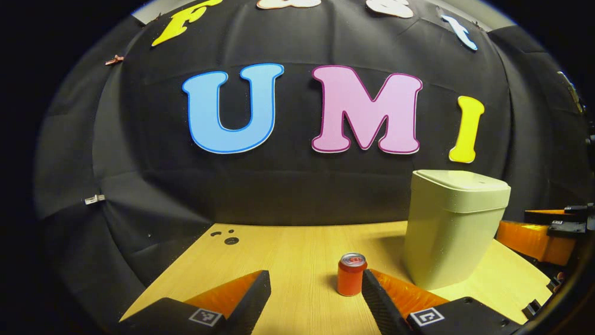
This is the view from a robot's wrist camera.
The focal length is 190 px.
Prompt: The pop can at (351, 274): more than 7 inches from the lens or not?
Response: yes

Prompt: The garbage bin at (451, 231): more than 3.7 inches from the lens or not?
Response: yes

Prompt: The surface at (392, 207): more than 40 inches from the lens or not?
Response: no

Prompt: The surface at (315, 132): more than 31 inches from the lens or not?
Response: no

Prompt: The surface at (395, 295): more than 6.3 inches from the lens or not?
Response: no

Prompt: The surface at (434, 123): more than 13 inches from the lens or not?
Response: yes

